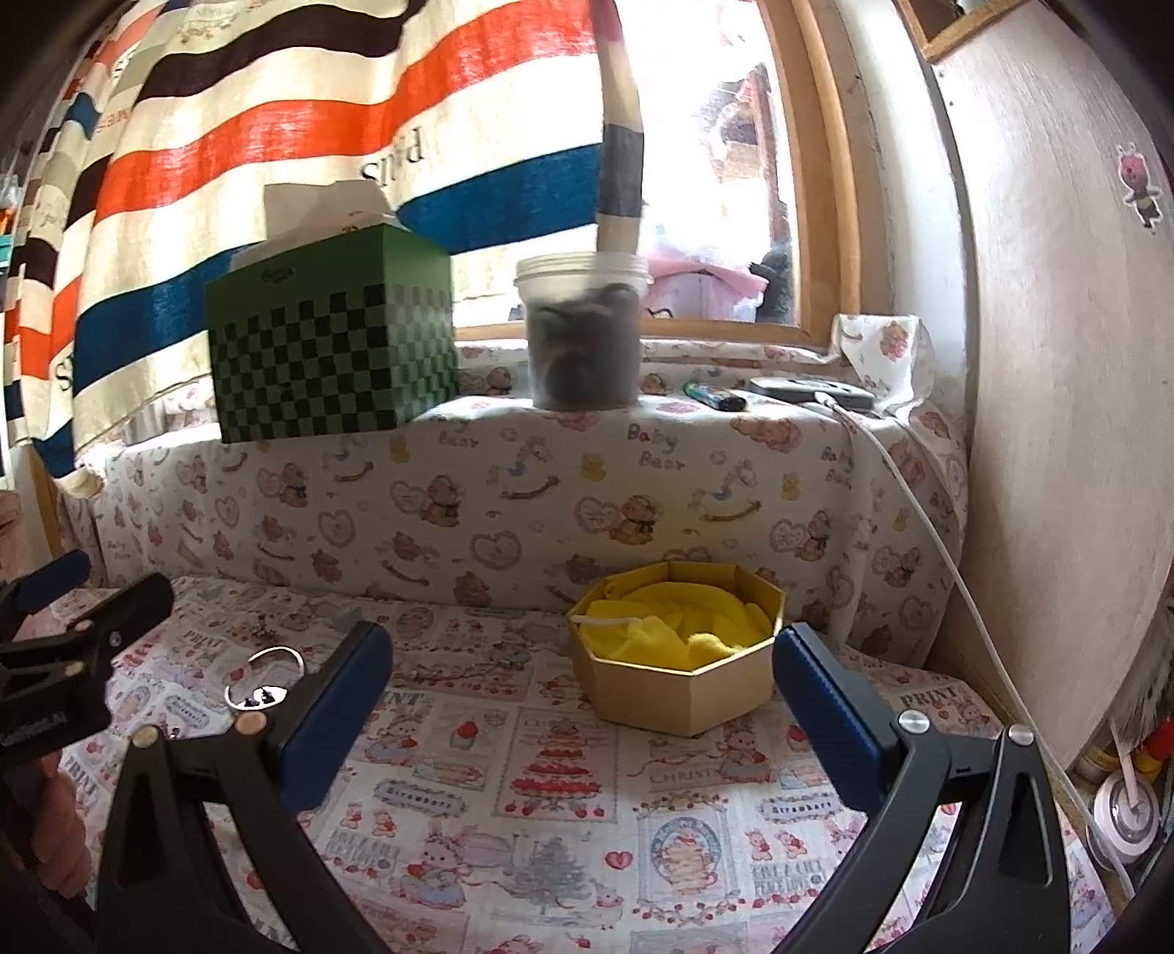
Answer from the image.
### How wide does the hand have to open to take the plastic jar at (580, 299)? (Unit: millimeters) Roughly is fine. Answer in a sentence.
The true width of the plastic jar at (580, 299) is 74 millimeters.

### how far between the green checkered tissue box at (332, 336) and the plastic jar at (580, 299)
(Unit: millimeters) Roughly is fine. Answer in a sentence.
The plastic jar at (580, 299) lies at a distance from the green checkered tissue box at (332, 336) of about 159 millimeters.

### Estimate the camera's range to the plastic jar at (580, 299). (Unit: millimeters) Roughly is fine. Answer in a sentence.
The camera depth at the plastic jar at (580, 299) is 262 millimeters.

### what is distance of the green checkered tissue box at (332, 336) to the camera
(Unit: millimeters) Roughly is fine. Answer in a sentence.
The camera is separated from the green checkered tissue box at (332, 336) by 236 millimeters.

